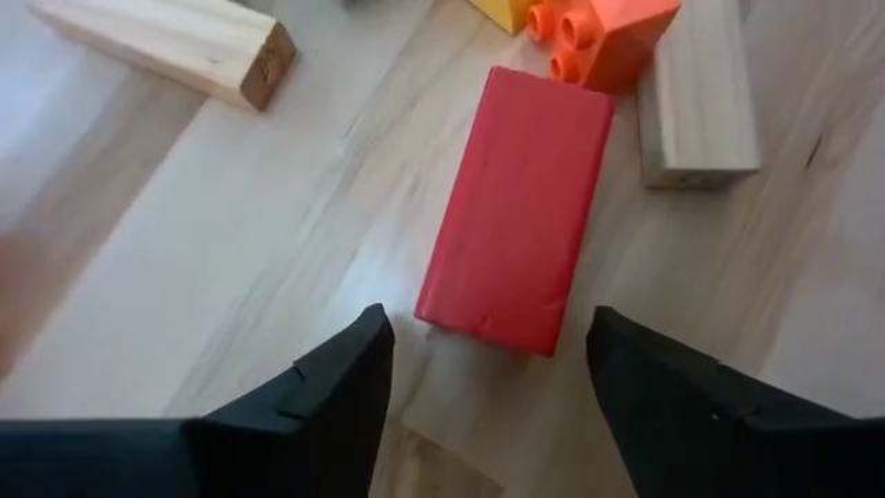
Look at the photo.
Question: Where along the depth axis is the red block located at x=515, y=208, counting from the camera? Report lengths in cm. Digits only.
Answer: 9.6

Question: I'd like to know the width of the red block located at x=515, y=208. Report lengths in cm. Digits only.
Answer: 3.0

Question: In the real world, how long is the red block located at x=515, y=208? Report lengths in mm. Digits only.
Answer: 60

